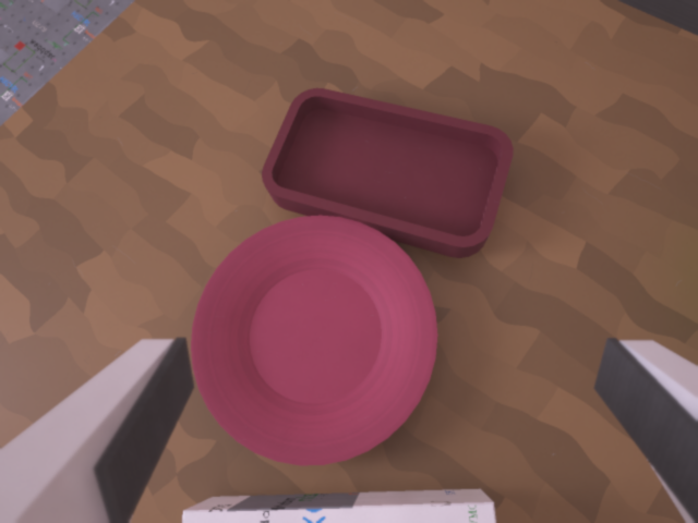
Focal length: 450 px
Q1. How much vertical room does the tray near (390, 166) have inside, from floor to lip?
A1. 0.014 metres

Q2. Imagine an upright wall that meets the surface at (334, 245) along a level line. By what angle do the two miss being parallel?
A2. 70 degrees

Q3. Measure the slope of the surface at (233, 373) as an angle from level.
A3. 23 degrees

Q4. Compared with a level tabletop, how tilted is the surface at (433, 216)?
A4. 0 degrees

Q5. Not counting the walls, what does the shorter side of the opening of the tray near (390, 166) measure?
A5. 0.075 metres

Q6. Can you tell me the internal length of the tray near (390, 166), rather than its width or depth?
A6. 0.143 metres

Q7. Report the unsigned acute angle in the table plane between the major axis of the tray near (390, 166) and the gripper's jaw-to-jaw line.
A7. 19 degrees

